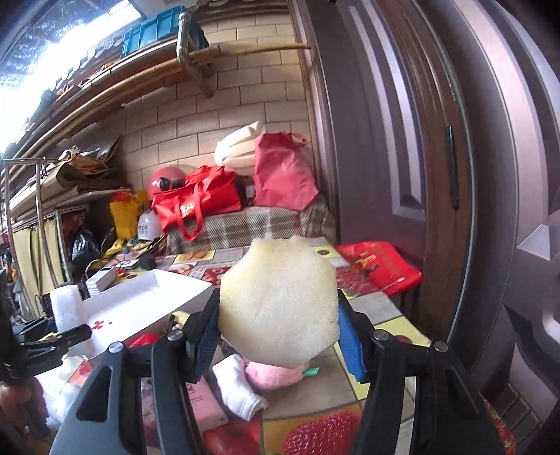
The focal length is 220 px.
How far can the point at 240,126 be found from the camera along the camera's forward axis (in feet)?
3.678

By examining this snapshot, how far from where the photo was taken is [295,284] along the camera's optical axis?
0.110 m

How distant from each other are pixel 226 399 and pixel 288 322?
0.155 metres

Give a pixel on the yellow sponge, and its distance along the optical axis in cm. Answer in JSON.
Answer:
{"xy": [278, 301], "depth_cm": 10.6}

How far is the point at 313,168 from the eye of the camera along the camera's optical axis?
1.047 meters

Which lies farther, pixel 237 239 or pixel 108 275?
pixel 237 239

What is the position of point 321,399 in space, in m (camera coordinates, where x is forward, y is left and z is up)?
(0.184, -0.049, -0.178)

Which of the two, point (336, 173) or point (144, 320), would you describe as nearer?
point (144, 320)

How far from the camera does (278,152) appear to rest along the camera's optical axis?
33.17 inches

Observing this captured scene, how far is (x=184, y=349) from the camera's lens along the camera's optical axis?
2.73 inches

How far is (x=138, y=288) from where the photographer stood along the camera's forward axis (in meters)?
0.487

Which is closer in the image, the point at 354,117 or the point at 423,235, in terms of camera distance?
the point at 423,235

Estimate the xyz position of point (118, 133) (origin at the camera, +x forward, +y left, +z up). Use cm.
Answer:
(107.0, 111.4, 72.9)

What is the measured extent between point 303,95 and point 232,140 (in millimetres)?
585

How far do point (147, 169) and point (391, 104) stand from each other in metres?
1.353

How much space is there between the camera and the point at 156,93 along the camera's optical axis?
1031 millimetres

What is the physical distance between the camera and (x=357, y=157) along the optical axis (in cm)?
80.8

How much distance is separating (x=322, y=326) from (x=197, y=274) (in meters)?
0.556
